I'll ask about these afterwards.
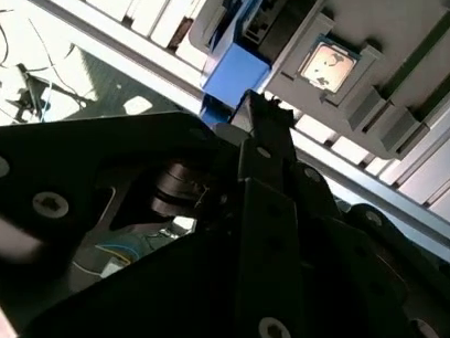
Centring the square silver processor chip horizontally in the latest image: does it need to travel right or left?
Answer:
left
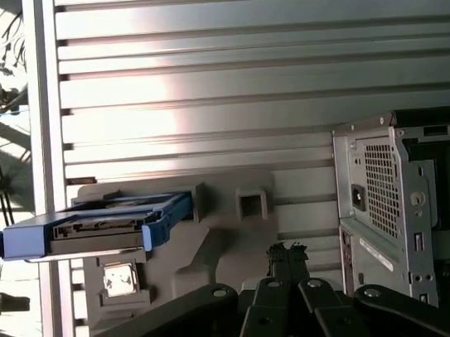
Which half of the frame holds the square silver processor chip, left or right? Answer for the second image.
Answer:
left
